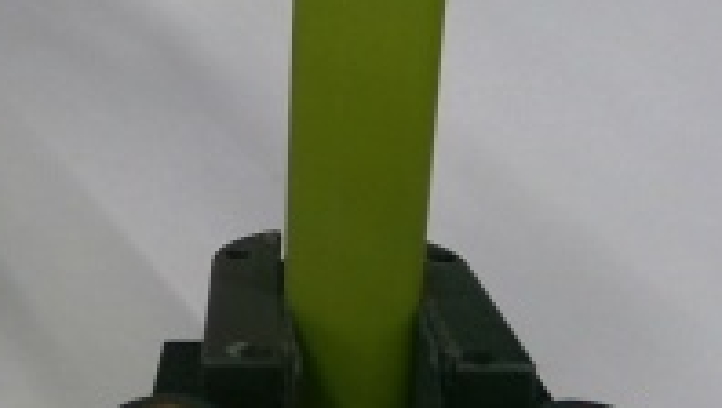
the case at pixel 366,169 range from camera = 8.0 cm
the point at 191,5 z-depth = 27.6 cm
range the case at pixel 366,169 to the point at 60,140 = 16.6 cm
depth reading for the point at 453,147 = 25.5 cm
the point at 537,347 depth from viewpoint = 21.0 cm
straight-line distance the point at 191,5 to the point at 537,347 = 16.3 cm
